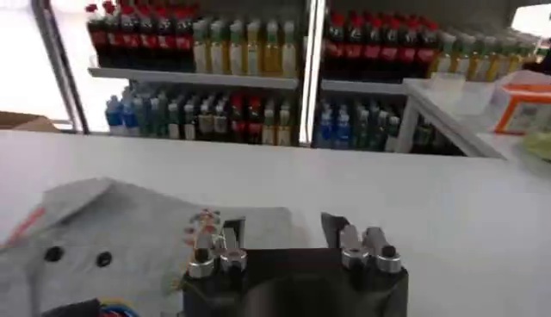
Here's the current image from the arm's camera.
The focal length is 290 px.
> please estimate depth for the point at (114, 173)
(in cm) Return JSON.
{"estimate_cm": 40.3}
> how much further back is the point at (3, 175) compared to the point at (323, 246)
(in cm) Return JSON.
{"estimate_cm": 8.5}
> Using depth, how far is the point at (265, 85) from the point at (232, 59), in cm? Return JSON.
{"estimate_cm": 17.2}
